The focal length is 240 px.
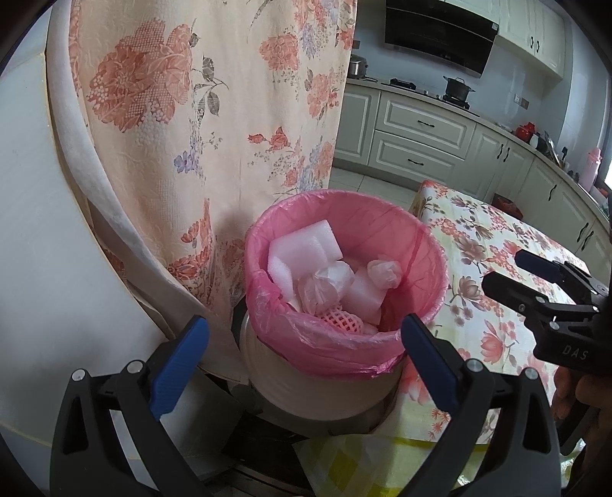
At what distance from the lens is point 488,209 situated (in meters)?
0.505

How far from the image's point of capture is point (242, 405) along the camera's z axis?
0.602 m

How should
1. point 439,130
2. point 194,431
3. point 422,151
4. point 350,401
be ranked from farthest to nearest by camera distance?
point 422,151 → point 439,130 → point 194,431 → point 350,401

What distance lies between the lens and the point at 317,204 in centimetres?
34.4

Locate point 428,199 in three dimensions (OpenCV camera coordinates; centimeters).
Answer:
(29.2, -12.3, 49.3)

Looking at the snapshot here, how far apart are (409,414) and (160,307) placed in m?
0.296

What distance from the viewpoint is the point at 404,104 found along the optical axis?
4.350 ft

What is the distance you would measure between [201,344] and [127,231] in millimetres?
94

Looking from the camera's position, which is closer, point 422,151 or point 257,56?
point 257,56

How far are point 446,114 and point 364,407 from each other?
5.821 feet

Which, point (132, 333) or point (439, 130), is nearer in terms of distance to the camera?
point (132, 333)

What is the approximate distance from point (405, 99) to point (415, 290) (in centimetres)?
160.5

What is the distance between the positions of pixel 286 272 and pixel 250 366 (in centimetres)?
18.4

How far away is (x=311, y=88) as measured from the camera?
411 mm

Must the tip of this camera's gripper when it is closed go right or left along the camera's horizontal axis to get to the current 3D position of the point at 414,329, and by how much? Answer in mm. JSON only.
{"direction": "right", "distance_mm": 48}

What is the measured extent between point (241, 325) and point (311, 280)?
0.534 feet

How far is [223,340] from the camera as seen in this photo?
0.880 feet

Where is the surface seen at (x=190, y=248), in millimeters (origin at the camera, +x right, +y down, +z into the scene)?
(-112, -3, 214)

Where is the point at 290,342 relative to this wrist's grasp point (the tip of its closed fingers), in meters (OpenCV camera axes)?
(-0.010, 0.035, 0.042)

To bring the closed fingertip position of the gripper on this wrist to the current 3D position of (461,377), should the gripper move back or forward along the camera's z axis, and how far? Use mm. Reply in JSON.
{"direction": "back", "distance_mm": 71}

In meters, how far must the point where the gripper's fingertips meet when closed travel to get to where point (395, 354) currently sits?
0.121

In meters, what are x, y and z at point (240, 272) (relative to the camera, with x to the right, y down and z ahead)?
(-0.114, 0.037, 0.407)

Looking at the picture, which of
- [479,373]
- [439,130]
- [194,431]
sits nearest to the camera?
[479,373]

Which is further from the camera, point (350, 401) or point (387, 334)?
point (350, 401)

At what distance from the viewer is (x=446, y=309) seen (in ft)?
0.947

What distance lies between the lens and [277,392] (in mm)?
326

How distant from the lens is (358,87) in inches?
54.02
